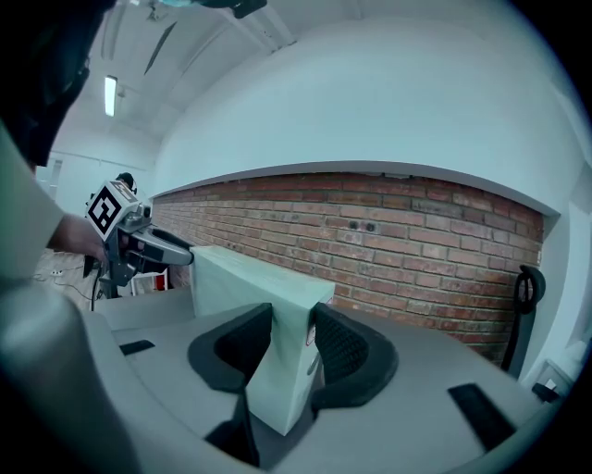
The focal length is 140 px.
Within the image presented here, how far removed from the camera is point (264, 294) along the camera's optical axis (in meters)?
0.108

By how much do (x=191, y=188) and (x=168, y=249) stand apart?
5.186 ft

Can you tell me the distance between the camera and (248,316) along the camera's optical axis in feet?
0.253

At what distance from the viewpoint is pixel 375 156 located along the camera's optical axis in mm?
413

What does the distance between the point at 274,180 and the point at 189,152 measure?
1.259 meters

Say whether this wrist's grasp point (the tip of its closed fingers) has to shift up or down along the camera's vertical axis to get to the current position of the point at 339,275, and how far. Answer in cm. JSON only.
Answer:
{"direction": "down", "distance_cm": 13.2}

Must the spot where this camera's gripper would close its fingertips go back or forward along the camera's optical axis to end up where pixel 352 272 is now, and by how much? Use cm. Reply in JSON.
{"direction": "forward", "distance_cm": 46.1}

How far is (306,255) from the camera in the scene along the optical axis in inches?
26.44

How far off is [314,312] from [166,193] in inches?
106.90

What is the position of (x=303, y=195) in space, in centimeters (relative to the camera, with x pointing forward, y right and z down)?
(69.0, 5.2, -19.4)

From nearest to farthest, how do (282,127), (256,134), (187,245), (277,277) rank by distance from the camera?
(277,277) < (187,245) < (282,127) < (256,134)

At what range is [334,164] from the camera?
50.9 cm

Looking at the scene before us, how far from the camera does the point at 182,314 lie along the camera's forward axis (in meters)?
0.422

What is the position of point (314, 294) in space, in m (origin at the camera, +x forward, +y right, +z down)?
(0.109, 0.017, 0.050)

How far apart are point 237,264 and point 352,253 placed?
1.758 ft

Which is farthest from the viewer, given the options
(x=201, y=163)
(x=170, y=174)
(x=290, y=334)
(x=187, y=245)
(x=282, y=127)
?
(x=170, y=174)

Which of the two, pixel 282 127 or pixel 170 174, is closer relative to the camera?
pixel 282 127

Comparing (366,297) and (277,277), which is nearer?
(277,277)

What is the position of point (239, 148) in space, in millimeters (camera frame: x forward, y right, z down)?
(750, -335, -528)

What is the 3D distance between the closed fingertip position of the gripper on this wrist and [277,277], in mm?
23

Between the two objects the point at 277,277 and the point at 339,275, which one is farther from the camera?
the point at 339,275

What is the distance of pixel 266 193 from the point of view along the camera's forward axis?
803 millimetres

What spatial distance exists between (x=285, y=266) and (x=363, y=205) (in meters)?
0.483

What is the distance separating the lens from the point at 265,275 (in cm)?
12.5

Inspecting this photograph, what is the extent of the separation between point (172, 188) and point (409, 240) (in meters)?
2.255

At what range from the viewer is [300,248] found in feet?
2.261

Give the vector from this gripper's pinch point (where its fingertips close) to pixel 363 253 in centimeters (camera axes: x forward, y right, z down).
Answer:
(44.5, 30.2, 2.8)
